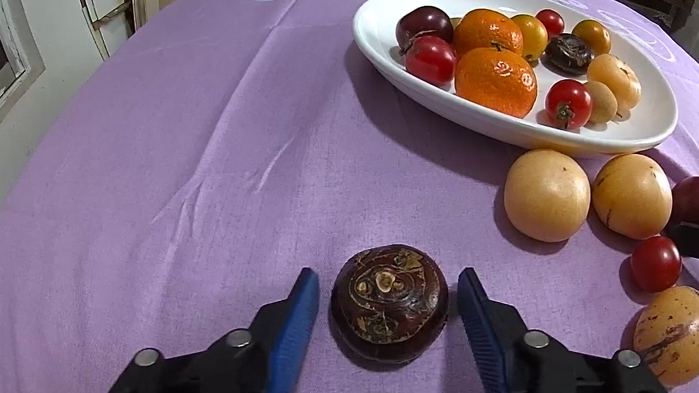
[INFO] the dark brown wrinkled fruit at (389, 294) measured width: 4.0 centimetres
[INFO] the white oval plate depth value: 17.3 centimetres
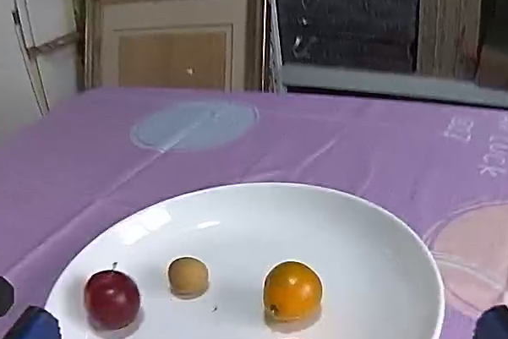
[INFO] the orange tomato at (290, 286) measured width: 3.7 centimetres
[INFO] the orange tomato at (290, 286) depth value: 31.6 centimetres
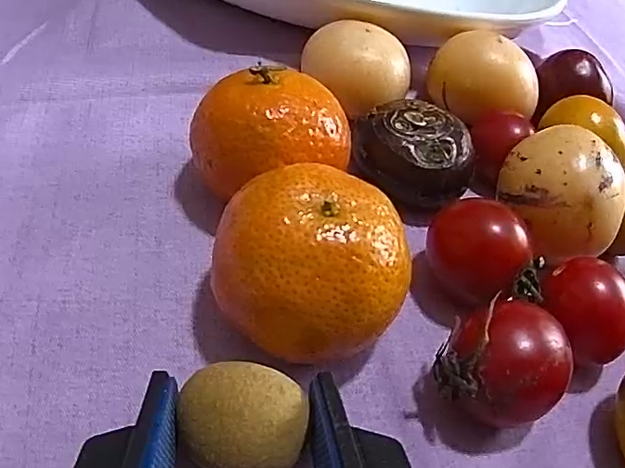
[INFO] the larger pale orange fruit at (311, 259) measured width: 4.4 centimetres
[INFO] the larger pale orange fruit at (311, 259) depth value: 11.7 centimetres
